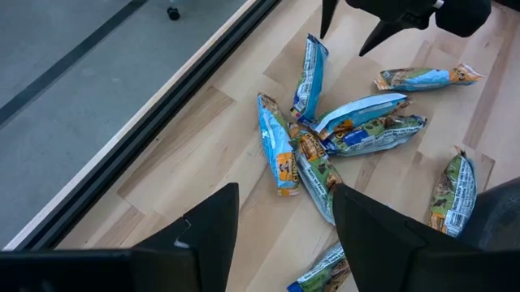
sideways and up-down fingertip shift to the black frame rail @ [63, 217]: Left: 21.4 cm; down: 10.2 cm
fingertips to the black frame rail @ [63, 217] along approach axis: 12.9 cm
